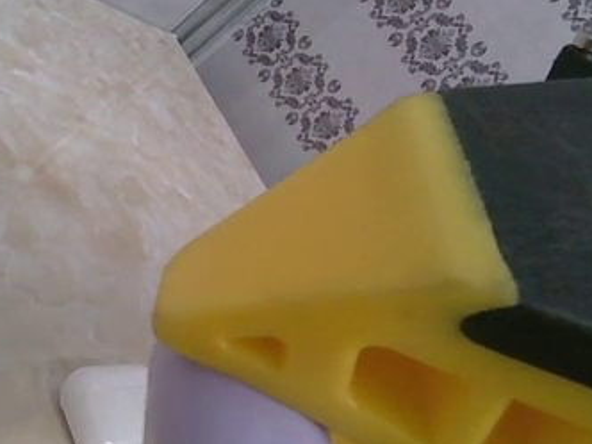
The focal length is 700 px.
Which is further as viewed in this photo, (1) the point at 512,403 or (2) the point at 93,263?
(2) the point at 93,263

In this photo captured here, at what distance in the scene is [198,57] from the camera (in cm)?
81.0

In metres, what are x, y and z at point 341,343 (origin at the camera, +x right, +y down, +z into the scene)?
(0.004, 0.011, 0.065)

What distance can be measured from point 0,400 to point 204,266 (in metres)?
0.225

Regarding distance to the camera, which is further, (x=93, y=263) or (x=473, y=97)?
(x=93, y=263)

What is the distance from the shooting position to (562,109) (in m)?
0.084

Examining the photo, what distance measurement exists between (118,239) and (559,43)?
0.469 metres

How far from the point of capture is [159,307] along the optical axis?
0.076m

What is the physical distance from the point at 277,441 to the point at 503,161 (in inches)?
1.41

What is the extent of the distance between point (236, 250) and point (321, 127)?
69.5 centimetres

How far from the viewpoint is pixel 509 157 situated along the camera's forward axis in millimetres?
74

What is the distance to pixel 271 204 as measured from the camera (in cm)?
8.0

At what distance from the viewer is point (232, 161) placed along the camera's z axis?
669mm

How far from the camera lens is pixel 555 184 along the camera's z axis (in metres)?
0.071

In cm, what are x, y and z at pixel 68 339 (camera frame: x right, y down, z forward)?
(-10.8, 5.6, 32.1)

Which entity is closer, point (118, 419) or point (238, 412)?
point (238, 412)

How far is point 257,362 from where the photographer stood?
7.1cm

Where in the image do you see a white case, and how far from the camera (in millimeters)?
(102, 416), 285 millimeters
